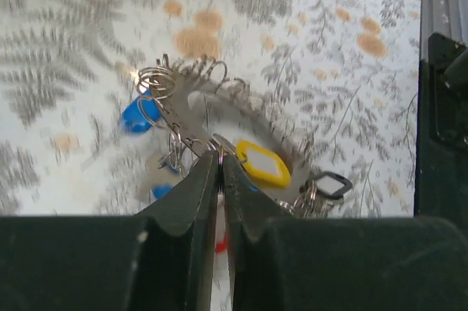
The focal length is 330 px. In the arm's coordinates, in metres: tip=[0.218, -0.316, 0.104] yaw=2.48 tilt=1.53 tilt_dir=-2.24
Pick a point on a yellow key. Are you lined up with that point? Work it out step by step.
Yellow key: pixel (268, 171)
Spot straight below the gripper: (220, 160)
Gap right in the picture ≈ 0.035 m
Gap up in the picture ≈ 0.012 m (measured parallel to the ground, though from here the point appears below the landing spot)
Picture right, in the arm's axes = (cos(yaw), sin(yaw)) = (cos(2.48), sin(2.48)) = (-0.789, 0.614)
Picture up, in the arm's axes = (-sin(yaw), cos(yaw)) = (-0.614, -0.789)
Move = gap right × picture right + gap up × picture up = 0.035 × (-0.789, 0.614) + 0.012 × (-0.614, -0.789) = (-0.035, 0.012) m
New position = tip + move = (0.218, -0.316) + (-0.035, 0.012) = (0.183, -0.304) m
Distance to move = √((-0.035)² + 0.012²) = 0.037 m
Lined up (within 0.02 m)? 0.037 ≥ 0.02, so no
